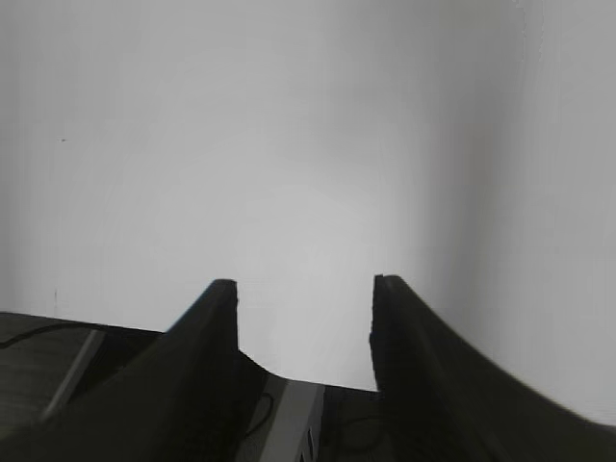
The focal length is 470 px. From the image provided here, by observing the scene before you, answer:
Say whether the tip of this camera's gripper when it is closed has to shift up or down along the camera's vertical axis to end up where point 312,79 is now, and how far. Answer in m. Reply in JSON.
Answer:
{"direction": "up", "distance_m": 0.114}

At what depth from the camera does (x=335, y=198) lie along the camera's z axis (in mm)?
325

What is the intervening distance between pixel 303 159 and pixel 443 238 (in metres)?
0.109

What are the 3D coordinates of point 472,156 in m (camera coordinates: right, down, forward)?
(0.105, -0.037, 0.308)

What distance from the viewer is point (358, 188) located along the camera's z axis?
32.2 centimetres

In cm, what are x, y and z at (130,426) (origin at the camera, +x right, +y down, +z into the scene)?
(-2.4, 2.8, 6.3)

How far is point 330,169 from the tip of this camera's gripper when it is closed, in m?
0.208

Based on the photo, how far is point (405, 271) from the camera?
329 millimetres

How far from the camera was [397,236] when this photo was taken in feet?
1.066

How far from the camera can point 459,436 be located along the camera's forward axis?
61 mm

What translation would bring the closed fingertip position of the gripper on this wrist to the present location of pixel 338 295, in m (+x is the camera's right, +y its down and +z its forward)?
(0.021, 0.034, 0.218)

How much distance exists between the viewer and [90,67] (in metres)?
0.328

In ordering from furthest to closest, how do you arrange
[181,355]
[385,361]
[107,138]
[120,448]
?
1. [107,138]
2. [385,361]
3. [181,355]
4. [120,448]

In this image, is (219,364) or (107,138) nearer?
(219,364)

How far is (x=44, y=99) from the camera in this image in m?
0.337

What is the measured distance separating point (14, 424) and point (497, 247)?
1466 millimetres

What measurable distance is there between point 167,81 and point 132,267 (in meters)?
0.138

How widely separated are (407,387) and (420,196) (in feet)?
0.784

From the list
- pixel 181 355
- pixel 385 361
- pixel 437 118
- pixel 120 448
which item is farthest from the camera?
pixel 437 118

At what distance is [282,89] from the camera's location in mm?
315

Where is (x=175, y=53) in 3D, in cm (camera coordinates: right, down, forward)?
(-9.0, -10.8, 31.9)

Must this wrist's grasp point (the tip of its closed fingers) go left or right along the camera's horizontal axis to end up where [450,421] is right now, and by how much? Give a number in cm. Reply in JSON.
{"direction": "right", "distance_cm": 2.0}

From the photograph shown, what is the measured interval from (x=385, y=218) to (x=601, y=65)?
159 mm

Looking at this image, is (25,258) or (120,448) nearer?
(120,448)

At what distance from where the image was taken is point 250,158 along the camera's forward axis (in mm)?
327

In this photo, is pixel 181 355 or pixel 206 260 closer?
pixel 181 355

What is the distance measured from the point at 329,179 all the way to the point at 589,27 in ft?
0.597
